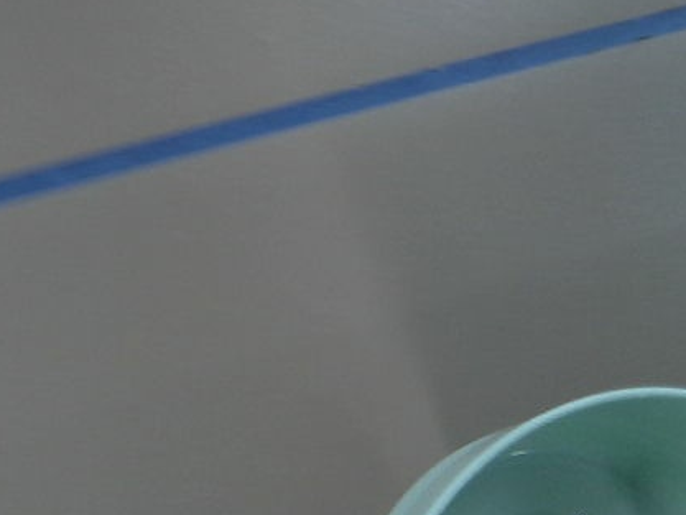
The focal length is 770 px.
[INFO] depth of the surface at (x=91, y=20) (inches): 11.1
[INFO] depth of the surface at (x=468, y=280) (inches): 11.0
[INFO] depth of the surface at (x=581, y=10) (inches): 12.3
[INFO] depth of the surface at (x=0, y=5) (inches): 11.0
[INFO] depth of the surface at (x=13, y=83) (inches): 10.7
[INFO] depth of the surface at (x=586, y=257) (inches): 11.3
